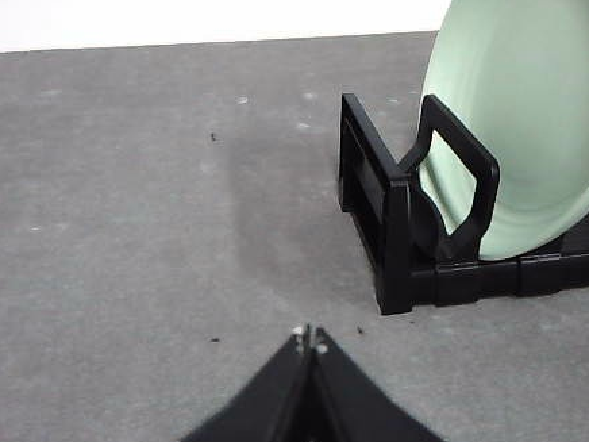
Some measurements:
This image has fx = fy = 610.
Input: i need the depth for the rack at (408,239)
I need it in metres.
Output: 0.302 metres.
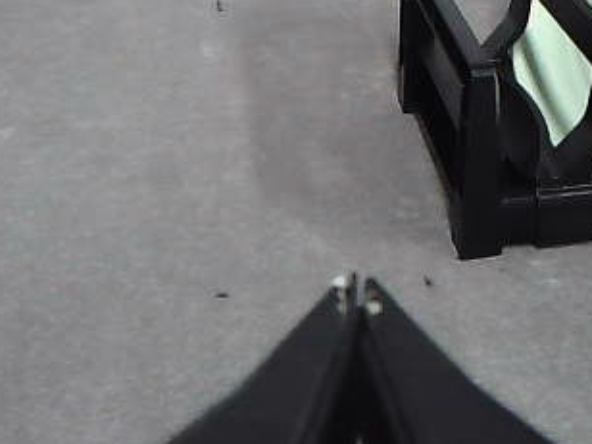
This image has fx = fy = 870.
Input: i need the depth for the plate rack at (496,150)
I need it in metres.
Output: 0.297 metres.
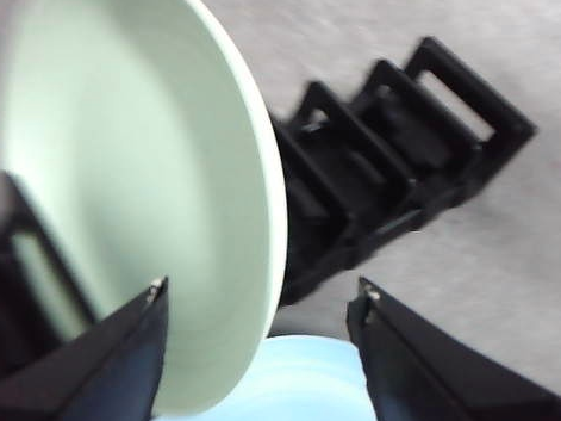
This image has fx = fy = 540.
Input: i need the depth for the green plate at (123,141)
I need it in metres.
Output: 0.263 metres.
